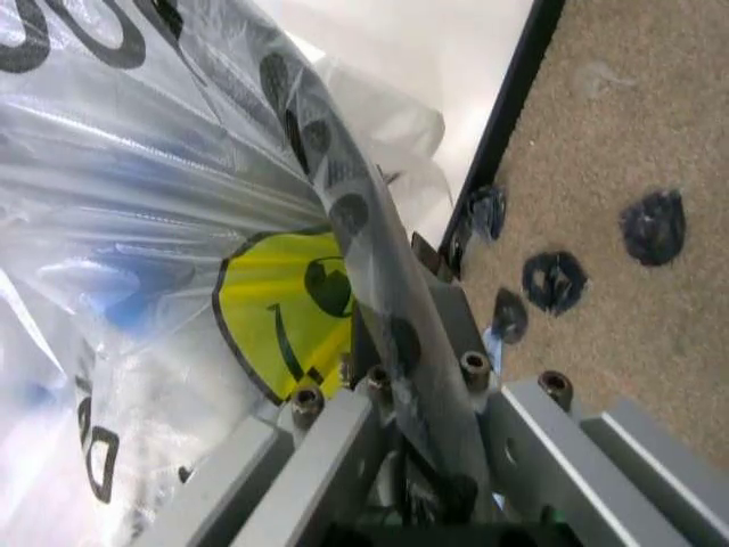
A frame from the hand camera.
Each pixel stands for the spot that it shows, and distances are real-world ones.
### Could you work out the distance between the spot at (694, 169) and the spot at (456, 235)? A rough figure will do.
approx. 283mm

### Tell me how far into the scene the spot at (456, 235) sits, measured from the camera. A rough figure will do.
approx. 577mm

### please estimate depth for the spot at (694, 169)
A rough figure will do.
approx. 371mm

### If I drew a straight line from the spot at (196, 196) to the spot at (625, 192), how long would it be? A rough figure will do.
approx. 464mm

### If I'm looking through this camera, how far away is the spot at (196, 196)? A rough figure will do.
approx. 149mm

### how far the spot at (559, 460) from the spot at (527, 106)
A rough figure will do.
approx. 543mm

### What depth would a depth sensor at the camera report for the spot at (625, 192)? A rough figure will do.
approx. 422mm

### Are the camera and the spot at (559, 460) separated by more than 120mm?
no

